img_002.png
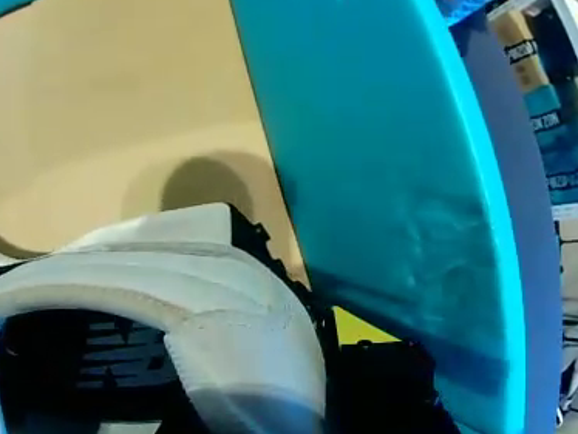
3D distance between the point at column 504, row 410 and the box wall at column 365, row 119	10.5 cm
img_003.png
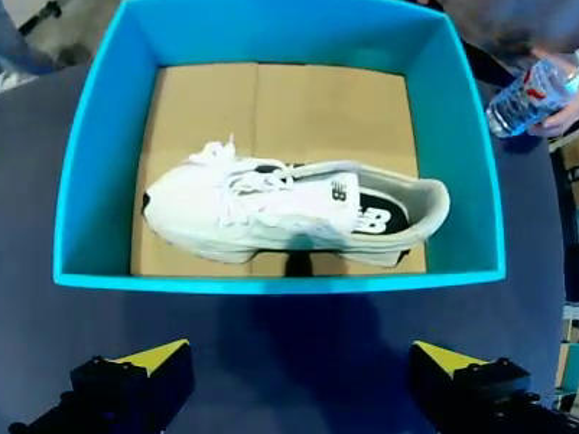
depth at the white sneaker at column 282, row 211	24.3 cm
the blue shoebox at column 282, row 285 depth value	19.6 cm
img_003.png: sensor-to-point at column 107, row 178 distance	26.7 cm
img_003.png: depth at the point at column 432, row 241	33.6 cm
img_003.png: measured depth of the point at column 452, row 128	28.5 cm
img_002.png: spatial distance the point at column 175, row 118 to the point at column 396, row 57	13.5 cm
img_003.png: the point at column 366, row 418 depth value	30.6 cm
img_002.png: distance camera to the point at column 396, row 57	7.7 cm
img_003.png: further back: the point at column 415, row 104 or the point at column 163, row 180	the point at column 415, row 104
